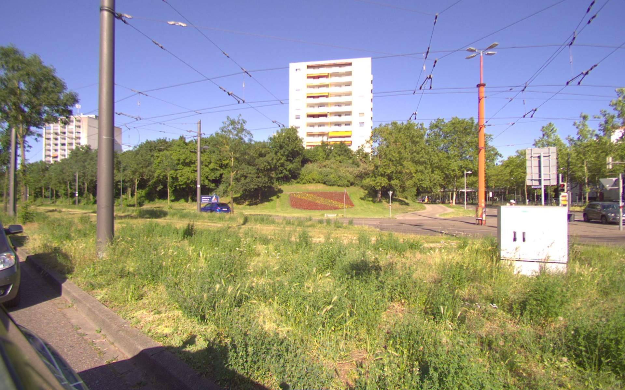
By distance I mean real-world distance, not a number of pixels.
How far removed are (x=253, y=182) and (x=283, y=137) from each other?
11854mm

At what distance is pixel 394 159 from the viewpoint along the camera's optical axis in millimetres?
43846

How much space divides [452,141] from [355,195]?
105 feet

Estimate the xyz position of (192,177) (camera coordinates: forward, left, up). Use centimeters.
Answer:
(5129, 1814, 243)

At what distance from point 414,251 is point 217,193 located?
49361 mm

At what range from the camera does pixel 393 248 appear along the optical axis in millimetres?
8792

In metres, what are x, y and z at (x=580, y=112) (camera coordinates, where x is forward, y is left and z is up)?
(44.88, -37.75, 10.87)

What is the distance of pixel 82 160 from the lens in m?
50.6

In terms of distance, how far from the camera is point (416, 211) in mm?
46789

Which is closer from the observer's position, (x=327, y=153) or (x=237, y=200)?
(x=237, y=200)

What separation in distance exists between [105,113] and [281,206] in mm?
38976

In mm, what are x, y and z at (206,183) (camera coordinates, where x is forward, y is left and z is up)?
(53598, 16736, 1652)

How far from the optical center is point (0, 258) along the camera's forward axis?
14.3 feet

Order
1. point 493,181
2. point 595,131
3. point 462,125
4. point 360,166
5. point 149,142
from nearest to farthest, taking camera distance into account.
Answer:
point 595,131 < point 360,166 < point 149,142 < point 462,125 < point 493,181

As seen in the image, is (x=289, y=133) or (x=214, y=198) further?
(x=289, y=133)

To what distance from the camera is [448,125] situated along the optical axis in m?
74.6

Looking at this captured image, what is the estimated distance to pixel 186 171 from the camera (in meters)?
52.2

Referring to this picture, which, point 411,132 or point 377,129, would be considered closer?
point 377,129

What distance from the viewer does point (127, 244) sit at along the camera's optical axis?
24.3 ft

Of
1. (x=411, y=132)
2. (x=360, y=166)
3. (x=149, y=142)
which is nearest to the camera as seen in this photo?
(x=360, y=166)

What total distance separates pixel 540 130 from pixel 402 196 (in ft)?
81.1

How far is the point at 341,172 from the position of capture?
179 ft

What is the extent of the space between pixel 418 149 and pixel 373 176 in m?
29.3
